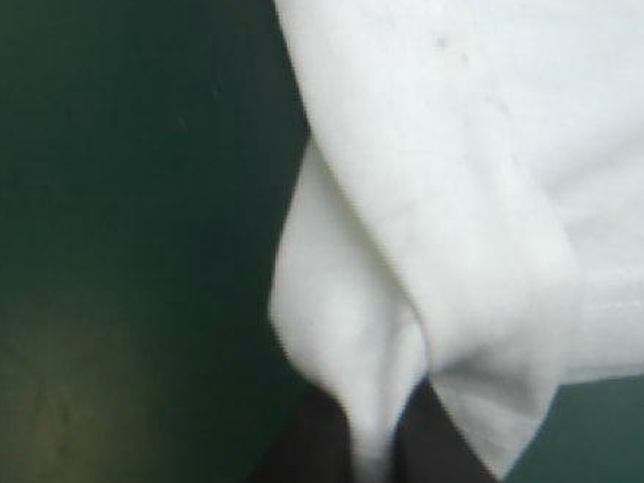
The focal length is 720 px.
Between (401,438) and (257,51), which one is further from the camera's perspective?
(257,51)

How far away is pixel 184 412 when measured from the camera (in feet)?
0.66

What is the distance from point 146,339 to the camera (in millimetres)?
204

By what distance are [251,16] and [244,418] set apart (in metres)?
0.11

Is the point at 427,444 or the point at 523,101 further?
the point at 523,101

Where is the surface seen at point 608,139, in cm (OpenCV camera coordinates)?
(7.3, -2.6, 18.1)

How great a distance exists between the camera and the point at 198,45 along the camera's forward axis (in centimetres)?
20.6

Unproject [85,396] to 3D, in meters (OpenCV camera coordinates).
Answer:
(-0.064, 0.042, 0.203)

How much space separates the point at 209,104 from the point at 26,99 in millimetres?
51

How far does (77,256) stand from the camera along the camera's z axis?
0.21m

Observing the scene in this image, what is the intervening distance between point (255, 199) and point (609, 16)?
0.348 ft

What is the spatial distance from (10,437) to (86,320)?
0.04 meters

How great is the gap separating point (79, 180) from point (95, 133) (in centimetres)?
1.4

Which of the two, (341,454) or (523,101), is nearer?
(341,454)

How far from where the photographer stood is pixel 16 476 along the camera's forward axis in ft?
0.67

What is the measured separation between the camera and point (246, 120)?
8.02 inches

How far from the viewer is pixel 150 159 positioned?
20.6cm

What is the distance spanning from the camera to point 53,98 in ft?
0.69

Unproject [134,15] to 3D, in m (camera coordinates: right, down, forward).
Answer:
(-0.053, -0.064, 0.209)

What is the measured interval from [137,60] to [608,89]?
0.13 m

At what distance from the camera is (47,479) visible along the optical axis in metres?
0.20
